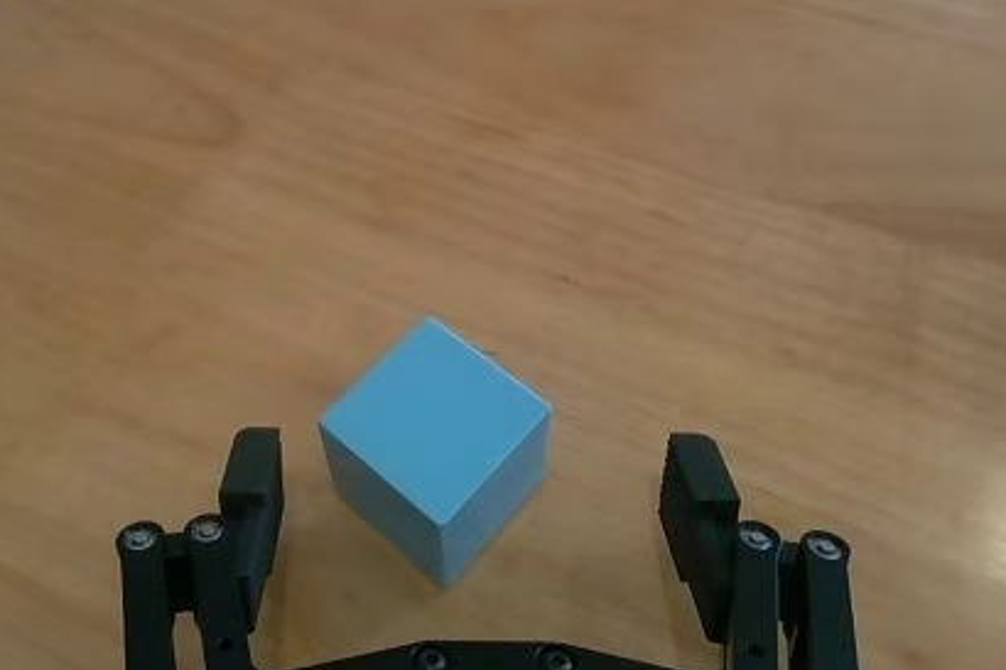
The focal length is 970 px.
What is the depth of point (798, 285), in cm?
21.9
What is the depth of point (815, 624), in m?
0.13
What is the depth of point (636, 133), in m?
0.25
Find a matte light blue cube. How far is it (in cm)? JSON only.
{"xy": [437, 438], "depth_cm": 16.6}
